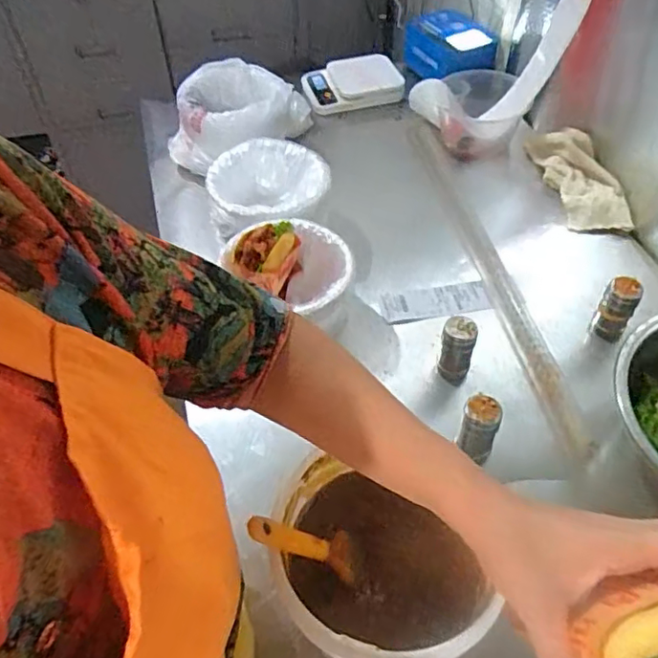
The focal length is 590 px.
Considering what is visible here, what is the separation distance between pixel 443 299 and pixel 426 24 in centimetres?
69.7

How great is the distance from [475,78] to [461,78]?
0.028 meters

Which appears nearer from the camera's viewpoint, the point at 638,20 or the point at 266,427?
the point at 266,427

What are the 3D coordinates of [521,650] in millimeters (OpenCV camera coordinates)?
(178, 298, 545)

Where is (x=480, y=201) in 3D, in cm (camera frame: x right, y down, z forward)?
(28.3, -23.9, 110.1)

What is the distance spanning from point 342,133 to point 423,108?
16.2 centimetres

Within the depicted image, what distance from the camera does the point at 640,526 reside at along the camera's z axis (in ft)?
1.099

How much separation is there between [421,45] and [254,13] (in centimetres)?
42.9

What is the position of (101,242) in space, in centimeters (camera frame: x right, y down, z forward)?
(-11.6, -4.4, 30.1)

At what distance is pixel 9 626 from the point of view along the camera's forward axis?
20.9 cm

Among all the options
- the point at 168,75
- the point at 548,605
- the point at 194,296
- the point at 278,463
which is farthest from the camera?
the point at 168,75

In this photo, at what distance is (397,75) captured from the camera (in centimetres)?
124.3

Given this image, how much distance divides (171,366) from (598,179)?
33.34 inches

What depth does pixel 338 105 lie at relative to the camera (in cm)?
119.2

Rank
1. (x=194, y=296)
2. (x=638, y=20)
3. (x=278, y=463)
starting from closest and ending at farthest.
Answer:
(x=194, y=296), (x=278, y=463), (x=638, y=20)

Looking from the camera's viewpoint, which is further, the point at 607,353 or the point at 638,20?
the point at 638,20

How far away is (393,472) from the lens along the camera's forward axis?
1.270 ft

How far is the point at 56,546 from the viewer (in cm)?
23.4

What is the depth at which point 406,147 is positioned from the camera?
44.18 inches

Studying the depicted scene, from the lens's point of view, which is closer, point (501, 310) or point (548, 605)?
point (548, 605)

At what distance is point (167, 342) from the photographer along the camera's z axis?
1.136 feet

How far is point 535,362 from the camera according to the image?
765 millimetres

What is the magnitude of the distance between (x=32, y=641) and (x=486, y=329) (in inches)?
26.96
